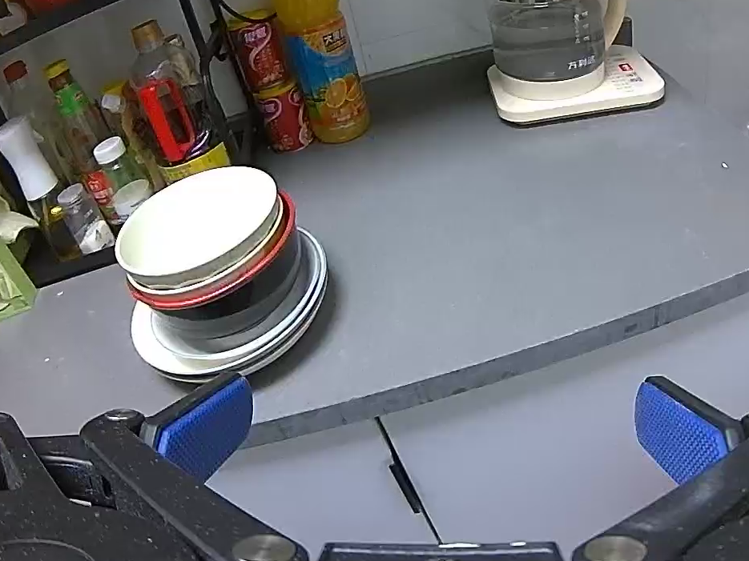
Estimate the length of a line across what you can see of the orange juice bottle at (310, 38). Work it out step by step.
True size ≈ 7.2 cm
Edge pixels: (286, 45), (346, 30)
Size in pixels = √((346 - 286)² + (45 - 30)²) = 62 px
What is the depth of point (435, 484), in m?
0.544
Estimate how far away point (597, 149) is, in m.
0.670
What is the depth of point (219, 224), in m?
0.481
